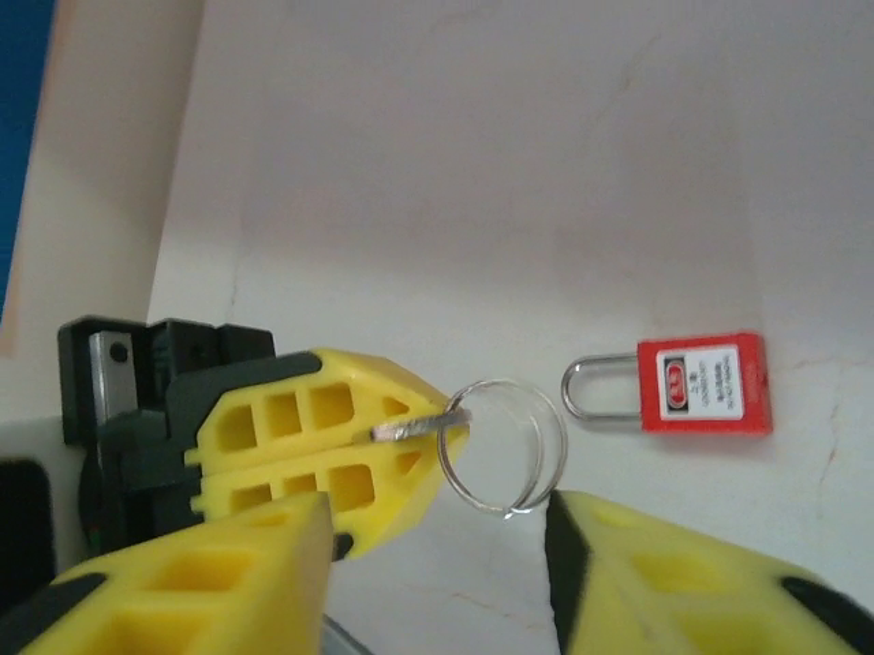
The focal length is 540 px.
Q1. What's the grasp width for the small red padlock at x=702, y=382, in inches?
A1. 1.5 inches wide.

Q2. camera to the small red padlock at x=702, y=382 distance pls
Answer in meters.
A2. It's 0.208 meters away.

